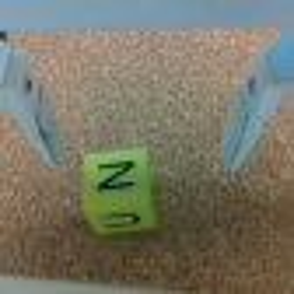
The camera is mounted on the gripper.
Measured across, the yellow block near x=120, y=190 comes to 3.5 cm.
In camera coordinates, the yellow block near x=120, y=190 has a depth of 19.0 cm.
